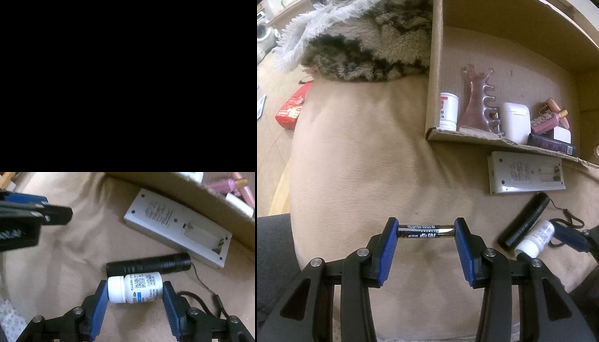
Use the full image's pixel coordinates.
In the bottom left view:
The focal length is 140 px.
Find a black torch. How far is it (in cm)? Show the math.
Pixel: (148, 265)
Opposite edges: (106, 272), (191, 261)
Size in the image = √((191 − 106)² + (272 − 261)²) = 86 px
Real size ≈ 8.6 cm
Depth = focal length × real size ÷ size in the image = 140 × 8.6 ÷ 86 = 14.0 cm
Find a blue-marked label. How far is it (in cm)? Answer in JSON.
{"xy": [135, 289], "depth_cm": 10.9}
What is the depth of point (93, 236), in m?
0.157
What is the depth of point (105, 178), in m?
0.174
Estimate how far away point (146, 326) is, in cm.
13.1
